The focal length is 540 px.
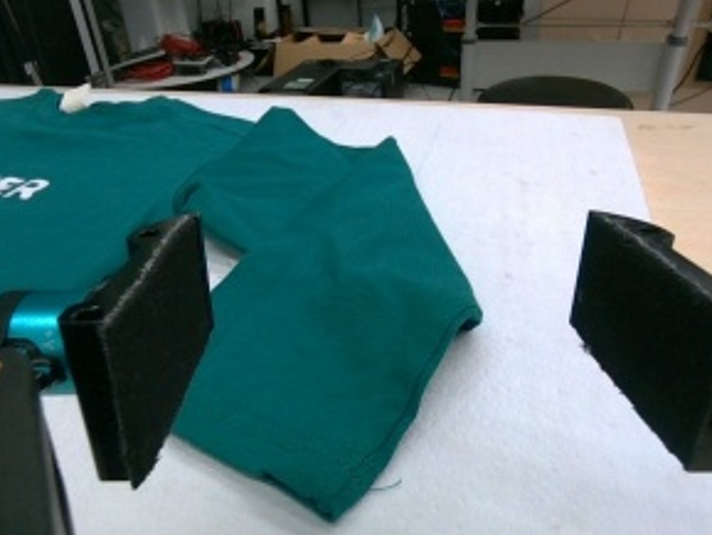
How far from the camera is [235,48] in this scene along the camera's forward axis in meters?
2.495

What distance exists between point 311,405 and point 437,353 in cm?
4.3

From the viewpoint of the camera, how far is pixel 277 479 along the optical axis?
0.147 meters

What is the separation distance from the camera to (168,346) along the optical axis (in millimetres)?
90

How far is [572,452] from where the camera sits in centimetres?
15.5

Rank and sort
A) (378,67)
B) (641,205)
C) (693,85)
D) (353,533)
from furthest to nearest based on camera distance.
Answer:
(693,85) > (378,67) > (641,205) > (353,533)

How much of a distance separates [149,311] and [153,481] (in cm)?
9.1

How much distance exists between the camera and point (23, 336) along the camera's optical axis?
0.253ft

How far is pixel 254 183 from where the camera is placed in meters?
0.309

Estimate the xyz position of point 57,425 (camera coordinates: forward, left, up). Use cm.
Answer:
(16.9, 9.6, -5.1)

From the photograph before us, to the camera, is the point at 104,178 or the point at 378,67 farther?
the point at 378,67

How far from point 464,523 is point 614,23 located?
7.561ft

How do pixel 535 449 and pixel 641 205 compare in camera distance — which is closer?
pixel 535 449

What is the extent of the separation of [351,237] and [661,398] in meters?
0.167

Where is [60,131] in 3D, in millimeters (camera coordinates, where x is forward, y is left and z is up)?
(389, 217, 99)

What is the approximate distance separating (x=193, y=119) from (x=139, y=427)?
0.378m

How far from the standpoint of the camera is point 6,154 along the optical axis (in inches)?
14.66

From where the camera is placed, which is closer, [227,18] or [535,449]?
[535,449]

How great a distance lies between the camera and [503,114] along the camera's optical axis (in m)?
0.407

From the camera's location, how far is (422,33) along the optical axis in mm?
2347

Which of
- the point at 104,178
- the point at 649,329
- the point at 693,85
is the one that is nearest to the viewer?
the point at 649,329

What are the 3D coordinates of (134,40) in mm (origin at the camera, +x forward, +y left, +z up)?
(2398, 998, 1020)

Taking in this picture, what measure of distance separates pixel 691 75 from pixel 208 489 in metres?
2.444
